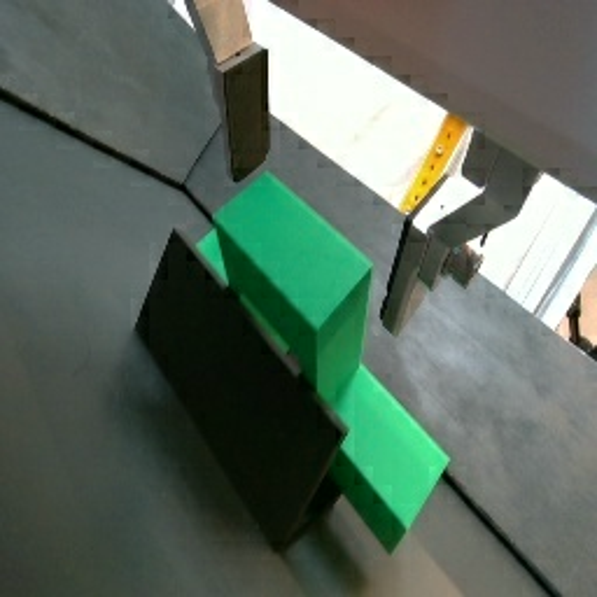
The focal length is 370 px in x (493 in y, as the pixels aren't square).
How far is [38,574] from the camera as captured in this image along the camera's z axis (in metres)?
0.094

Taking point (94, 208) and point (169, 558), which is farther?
point (94, 208)

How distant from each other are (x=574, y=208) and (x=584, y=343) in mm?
382

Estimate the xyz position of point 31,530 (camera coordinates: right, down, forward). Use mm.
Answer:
(-72, 47, 100)

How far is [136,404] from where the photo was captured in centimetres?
16.0

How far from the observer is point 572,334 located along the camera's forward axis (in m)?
0.724

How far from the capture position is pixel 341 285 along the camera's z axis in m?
0.131

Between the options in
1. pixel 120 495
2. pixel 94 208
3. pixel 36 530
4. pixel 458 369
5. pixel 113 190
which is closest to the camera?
pixel 36 530

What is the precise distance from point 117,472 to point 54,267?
0.112m

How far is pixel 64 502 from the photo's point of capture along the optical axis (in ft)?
0.362

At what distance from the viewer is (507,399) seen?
1.192ft

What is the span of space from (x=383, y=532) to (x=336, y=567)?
0.079 ft

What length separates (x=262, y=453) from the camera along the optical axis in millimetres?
155

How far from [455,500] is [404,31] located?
1.051 ft

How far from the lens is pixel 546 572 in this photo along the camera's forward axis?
0.950 ft

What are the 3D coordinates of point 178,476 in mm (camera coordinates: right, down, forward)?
(-45, 53, 146)

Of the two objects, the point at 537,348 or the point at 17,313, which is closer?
the point at 17,313

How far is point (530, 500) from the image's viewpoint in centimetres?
31.6

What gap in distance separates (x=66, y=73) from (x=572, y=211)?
637 millimetres

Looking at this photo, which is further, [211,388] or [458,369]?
[458,369]

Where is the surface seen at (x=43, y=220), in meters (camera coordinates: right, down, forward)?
(-0.155, -0.038, 0.225)

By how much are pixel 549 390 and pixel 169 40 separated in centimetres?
57.6

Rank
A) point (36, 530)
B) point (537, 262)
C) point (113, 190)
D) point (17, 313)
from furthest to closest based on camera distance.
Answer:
point (537, 262), point (113, 190), point (17, 313), point (36, 530)
